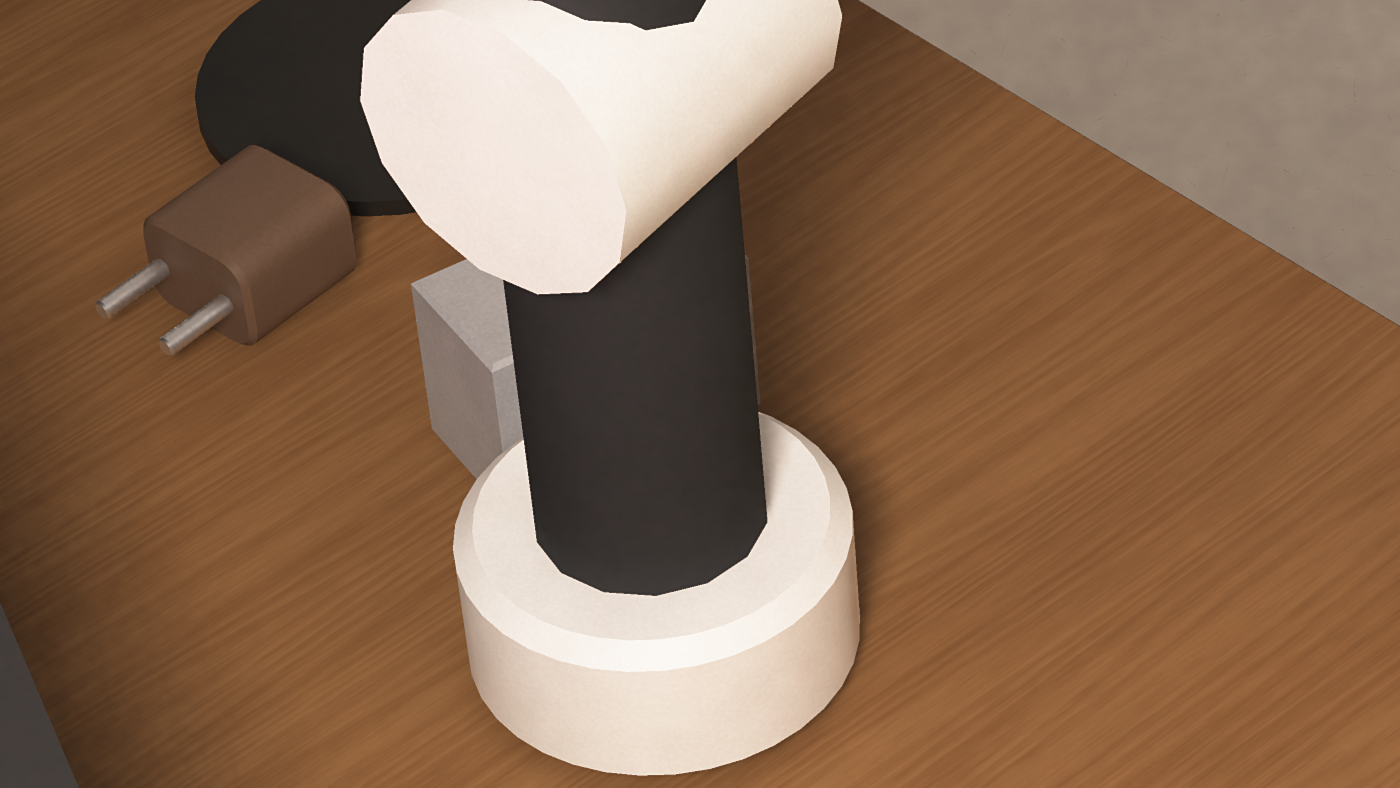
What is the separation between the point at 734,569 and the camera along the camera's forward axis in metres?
0.895

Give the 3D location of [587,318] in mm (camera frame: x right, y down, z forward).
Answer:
(-20, -13, 849)

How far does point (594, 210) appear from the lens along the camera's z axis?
811 mm

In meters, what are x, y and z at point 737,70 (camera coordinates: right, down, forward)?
(0.006, -0.054, 0.821)

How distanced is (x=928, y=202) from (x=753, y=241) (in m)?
0.038

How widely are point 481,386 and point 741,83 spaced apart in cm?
14.0

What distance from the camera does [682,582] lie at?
891mm

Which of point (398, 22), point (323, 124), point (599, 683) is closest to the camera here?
point (398, 22)

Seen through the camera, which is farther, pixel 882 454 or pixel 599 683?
pixel 882 454

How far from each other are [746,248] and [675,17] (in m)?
0.210

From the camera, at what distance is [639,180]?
807mm

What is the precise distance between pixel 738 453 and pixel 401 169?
87 mm

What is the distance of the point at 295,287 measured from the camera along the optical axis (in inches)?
39.49

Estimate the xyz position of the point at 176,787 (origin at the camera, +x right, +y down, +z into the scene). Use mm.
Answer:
(-98, 74, 913)

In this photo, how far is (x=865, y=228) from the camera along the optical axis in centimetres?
102.1

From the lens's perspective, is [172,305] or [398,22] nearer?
[398,22]

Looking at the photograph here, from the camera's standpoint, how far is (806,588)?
0.892m

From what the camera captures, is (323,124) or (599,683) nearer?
(599,683)

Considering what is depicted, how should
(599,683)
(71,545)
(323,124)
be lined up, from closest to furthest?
(599,683) < (71,545) < (323,124)

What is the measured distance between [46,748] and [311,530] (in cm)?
21.3

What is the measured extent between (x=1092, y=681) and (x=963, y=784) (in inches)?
1.40

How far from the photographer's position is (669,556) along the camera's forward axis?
886mm

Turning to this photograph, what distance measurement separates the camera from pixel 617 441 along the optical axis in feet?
2.845
